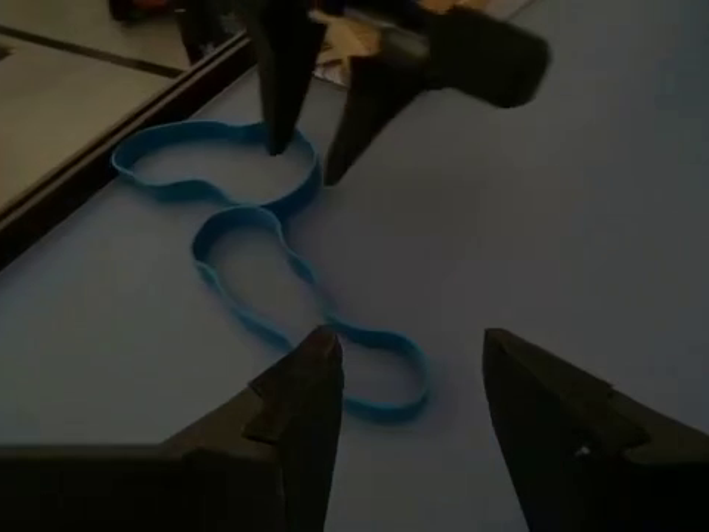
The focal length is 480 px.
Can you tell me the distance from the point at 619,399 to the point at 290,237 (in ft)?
0.71

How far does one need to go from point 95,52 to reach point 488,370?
9.459 ft

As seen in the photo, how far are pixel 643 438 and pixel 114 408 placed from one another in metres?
0.22

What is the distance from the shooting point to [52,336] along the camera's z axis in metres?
0.25

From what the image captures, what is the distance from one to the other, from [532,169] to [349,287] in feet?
0.43

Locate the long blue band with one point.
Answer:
(285, 288)

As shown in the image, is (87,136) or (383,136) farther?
(87,136)

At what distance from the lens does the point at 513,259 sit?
0.780 feet

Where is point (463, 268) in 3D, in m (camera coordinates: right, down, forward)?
(0.055, 0.001, 0.239)

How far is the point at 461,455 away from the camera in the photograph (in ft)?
0.59

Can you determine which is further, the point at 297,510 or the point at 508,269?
the point at 508,269

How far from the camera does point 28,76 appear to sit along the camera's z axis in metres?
2.34

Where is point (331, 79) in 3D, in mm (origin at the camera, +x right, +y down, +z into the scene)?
(-17, -140, 360)

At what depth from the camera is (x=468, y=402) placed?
19.4 cm

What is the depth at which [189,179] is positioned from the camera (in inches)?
11.62

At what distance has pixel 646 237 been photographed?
0.772 ft

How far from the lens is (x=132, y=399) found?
0.22 meters
